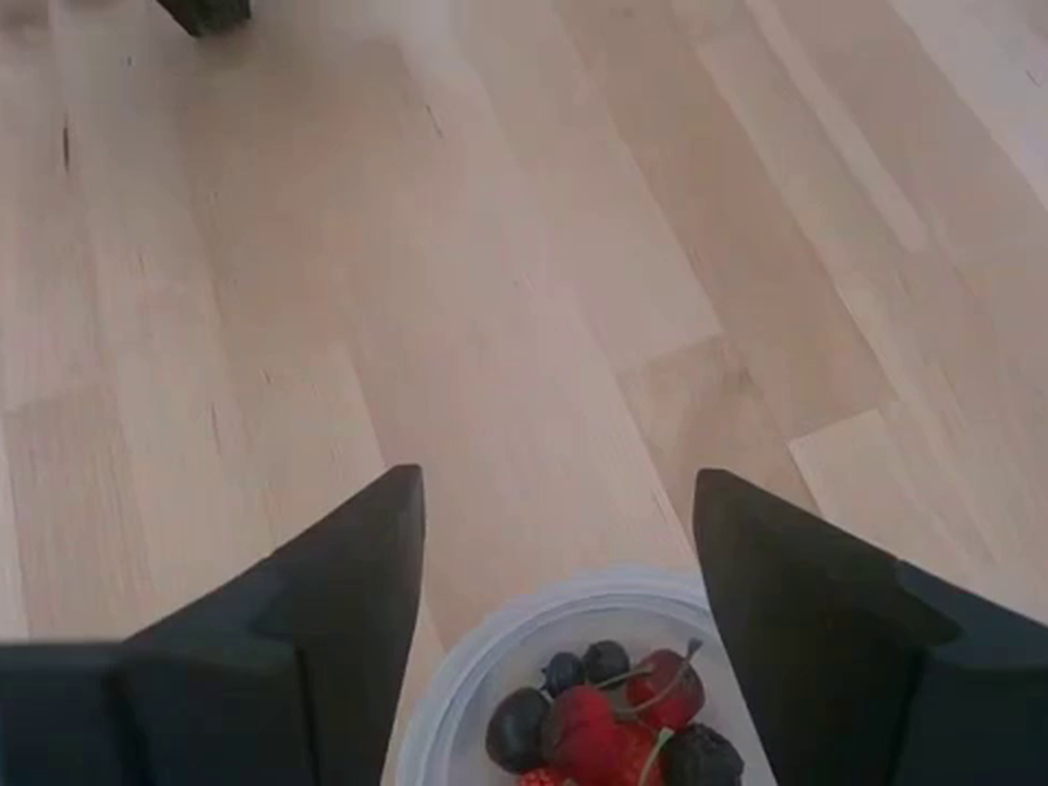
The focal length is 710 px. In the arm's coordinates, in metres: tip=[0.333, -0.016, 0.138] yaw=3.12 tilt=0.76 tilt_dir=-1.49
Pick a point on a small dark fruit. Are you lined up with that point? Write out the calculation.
Small dark fruit: pixel (605, 658)
Where the gripper would land if it went straight down: (573, 608)
Error right in the image ≈ 0.009 m
Error up in the image ≈ -0.016 m
Image right, in the arm's axes = (cos(yaw), sin(yaw)) = (cos(3.12), sin(3.12)) = (-1.000, 0.022)
Image up, in the arm's axes = (-sin(yaw), cos(yaw)) = (-0.022, -1.000)
Move = error right × image right + error up × image up = 0.009 × (-1.000, 0.022) + (-0.016) × (-0.022, -1.000) = (-0.009, 0.016) m
Goal = tip + move = (0.333, -0.016) + (-0.009, 0.016) = (0.324, 0.000) m
Length of the move = √((-0.009)² + 0.016²) = 0.018 m
Lined up (within 0.02 m)? 0.018 < 0.02, so yes
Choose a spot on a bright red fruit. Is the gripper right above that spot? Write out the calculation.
Bright red fruit: pixel (664, 691)
Where the gripper would land if it went straight down: (573, 608)
Error right in the image ≈ 0.026 m
Error up in the image ≈ -0.025 m
Image right, in the arm's axes = (cos(yaw), sin(yaw)) = (cos(3.12), sin(3.12)) = (-1.000, 0.022)
Image up, in the arm's axes = (-sin(yaw), cos(yaw)) = (-0.022, -1.000)
Move = error right × image right + error up × image up = 0.026 × (-1.000, 0.022) + (-0.025) × (-0.022, -1.000) = (-0.025, 0.026) m
Goal = tip + move = (0.333, -0.016) + (-0.025, 0.026) = (0.308, 0.010) m
Length of the move = √((-0.025)² + 0.026²) = 0.036 m
Lined up (within 0.02 m)? 0.036 ≥ 0.02, so no
